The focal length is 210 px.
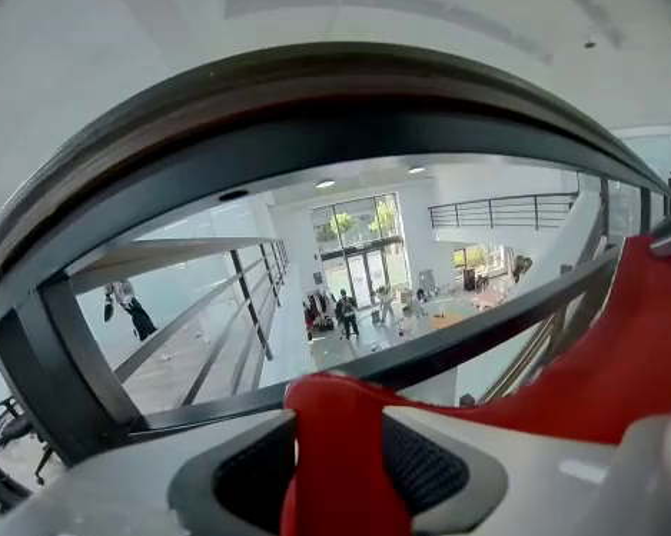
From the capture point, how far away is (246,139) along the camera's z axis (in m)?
0.103

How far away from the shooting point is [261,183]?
114 millimetres

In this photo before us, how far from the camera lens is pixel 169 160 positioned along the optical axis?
95 millimetres

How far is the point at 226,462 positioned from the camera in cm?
4.3

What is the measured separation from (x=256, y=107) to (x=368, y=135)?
0.060m

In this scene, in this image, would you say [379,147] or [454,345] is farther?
[454,345]

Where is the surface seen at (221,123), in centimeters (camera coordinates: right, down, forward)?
(-5.6, -7.4, 9.4)

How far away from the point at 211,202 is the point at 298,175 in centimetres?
5.2

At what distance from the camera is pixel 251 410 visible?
6.39 inches

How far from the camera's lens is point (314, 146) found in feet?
0.367

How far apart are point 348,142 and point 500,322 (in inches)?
9.19

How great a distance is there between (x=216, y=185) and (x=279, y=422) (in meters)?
0.120

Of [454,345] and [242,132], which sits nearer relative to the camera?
[242,132]

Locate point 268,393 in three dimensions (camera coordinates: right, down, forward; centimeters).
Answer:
(-6.7, 12.2, 18.3)

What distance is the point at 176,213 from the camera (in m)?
0.110

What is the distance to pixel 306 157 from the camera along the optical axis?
0.372ft

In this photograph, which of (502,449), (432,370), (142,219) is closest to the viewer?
(502,449)

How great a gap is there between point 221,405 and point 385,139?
261 millimetres

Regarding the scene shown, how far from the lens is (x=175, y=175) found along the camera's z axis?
9.8cm

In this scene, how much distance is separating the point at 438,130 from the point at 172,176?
15.7 centimetres

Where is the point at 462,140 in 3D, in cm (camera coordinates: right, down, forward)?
(8.5, -8.9, 12.8)

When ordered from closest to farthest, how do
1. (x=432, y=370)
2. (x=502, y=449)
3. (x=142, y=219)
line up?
(x=502, y=449) → (x=142, y=219) → (x=432, y=370)
